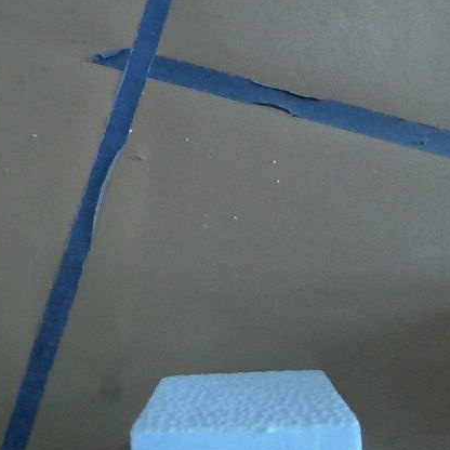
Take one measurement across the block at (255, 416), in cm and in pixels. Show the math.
Actual size ≈ 5.9 cm
Opposite edges: (140, 416), (354, 416)
Apparent size = 354 - 140 = 214 px
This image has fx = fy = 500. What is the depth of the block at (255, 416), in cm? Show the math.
Distance from the camera = focal length · actual size / apparent size = 500 · 5.9 / 214 = 13.8 cm
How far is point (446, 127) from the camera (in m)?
0.187
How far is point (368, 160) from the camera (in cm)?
18.9
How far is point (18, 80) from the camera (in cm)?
20.5
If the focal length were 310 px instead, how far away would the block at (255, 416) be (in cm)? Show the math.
Distance from the camera = focal length · actual size / apparent size = 310 · 5.9 / 214 = 8.5 cm
